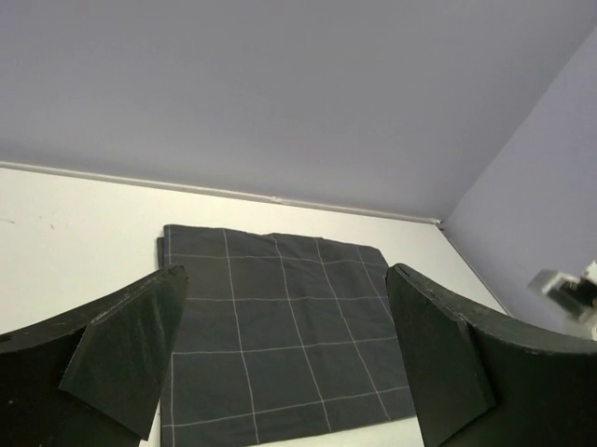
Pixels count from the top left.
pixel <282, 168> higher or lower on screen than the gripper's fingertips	higher
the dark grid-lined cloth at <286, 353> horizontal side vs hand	left
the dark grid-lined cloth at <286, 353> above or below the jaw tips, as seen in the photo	below
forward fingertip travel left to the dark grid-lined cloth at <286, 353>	11.0 cm
